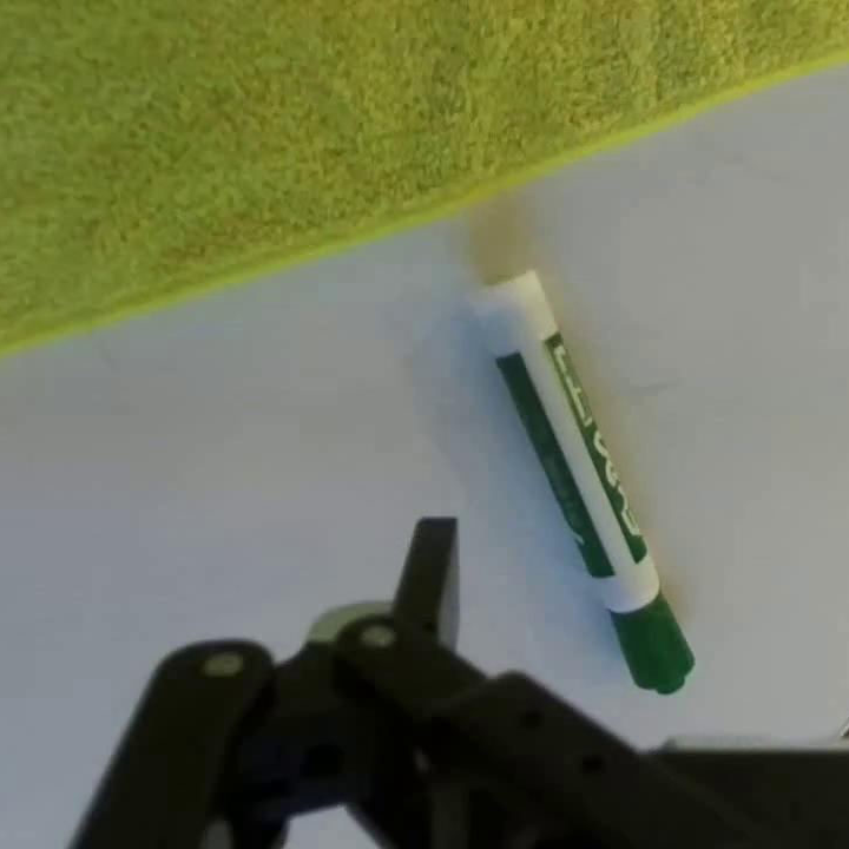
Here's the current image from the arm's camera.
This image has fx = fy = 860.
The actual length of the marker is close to 12 cm.
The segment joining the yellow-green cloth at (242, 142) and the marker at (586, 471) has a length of 12 cm.
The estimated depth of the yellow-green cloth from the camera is 21 cm.
